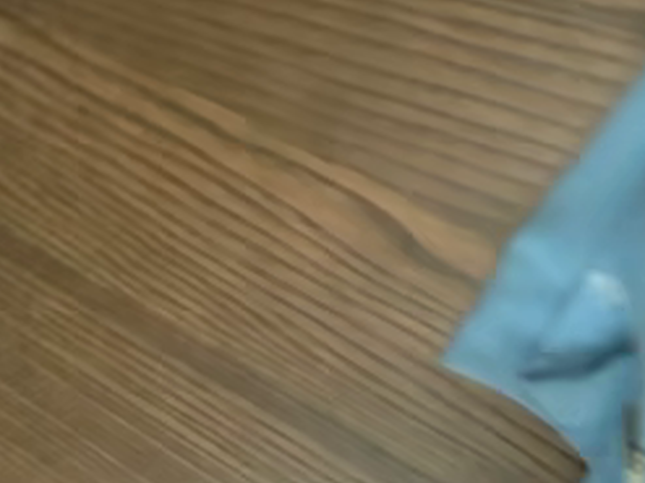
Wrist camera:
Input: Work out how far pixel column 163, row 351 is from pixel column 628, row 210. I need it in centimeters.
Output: 16.0cm
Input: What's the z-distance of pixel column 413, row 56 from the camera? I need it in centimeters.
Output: 26.6cm
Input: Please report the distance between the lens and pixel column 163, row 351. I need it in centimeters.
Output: 29.4cm
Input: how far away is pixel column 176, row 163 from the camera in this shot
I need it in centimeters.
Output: 29.5cm
